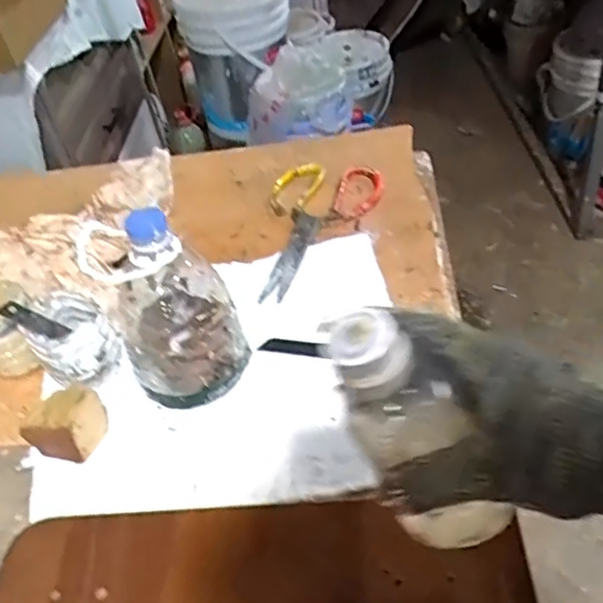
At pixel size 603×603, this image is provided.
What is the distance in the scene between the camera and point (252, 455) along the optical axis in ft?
1.615

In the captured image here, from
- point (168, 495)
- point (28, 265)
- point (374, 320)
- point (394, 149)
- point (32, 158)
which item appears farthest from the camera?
point (32, 158)

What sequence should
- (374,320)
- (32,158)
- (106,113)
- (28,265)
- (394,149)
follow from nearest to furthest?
1. (374,320)
2. (28,265)
3. (394,149)
4. (32,158)
5. (106,113)

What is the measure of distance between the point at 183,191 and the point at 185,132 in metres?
1.241

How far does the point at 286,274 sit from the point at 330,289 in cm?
4.6

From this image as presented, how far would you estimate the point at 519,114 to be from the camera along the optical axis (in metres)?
2.043

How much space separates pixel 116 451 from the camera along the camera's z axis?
1.701 ft

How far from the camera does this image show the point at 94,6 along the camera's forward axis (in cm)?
134.5

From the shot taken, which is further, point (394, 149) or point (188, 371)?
point (394, 149)

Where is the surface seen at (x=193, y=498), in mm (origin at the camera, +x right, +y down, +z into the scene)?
(-81, 146, 467)

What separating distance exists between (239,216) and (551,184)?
1.370 meters

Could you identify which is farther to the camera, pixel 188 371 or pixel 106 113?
pixel 106 113

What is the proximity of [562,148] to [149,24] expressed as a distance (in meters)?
1.378

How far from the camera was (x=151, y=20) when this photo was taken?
2073 millimetres

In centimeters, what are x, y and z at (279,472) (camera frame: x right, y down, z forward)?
(-1.7, 13.1, 48.0)

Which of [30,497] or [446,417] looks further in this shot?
[30,497]

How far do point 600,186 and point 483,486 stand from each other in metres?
1.724

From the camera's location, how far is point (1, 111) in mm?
1150

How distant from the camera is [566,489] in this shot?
0.259 meters

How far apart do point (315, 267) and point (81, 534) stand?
32.3 centimetres

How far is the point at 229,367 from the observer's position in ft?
1.735

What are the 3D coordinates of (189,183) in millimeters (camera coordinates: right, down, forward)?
(-139, -146, 773)

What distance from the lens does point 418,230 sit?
2.120 ft
